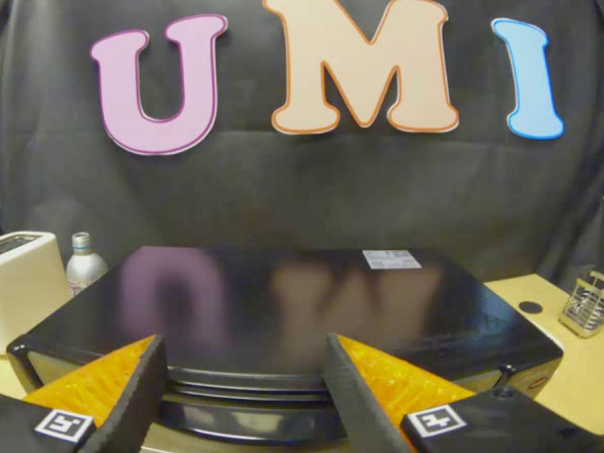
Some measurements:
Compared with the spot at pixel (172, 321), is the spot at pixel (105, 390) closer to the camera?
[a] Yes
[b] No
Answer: a
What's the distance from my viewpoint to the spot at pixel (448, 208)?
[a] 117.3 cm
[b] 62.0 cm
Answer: b
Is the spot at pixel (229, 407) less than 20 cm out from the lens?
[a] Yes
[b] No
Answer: a
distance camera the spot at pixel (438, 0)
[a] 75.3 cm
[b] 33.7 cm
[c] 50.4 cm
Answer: c
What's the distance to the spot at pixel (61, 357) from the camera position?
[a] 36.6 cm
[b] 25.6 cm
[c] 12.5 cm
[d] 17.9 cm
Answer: c
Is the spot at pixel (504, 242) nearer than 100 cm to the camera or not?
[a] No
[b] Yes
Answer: b
